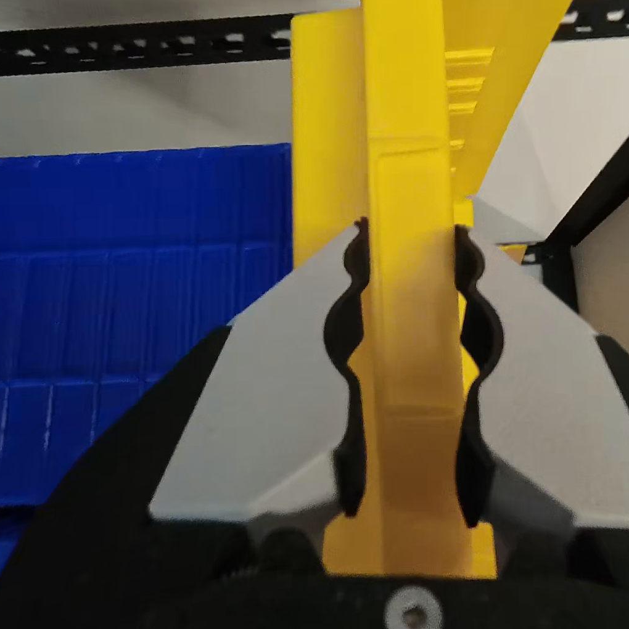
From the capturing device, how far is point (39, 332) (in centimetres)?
33.3

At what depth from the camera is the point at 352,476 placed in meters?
0.076

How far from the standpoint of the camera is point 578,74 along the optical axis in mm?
878

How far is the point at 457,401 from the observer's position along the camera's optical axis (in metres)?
0.136

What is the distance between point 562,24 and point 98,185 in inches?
12.01

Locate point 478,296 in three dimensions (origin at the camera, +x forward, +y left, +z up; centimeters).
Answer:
(9.8, -3.5, 0.4)

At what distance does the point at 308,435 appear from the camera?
77mm

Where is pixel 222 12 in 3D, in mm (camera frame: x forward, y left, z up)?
(1104, 182, 667)

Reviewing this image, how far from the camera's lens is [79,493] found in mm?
76

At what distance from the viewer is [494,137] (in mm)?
253

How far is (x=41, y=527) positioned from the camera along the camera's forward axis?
0.072 meters

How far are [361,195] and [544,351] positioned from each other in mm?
95

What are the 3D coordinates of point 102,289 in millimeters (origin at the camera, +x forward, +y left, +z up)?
(328, 118, 17)

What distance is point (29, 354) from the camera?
0.333 metres
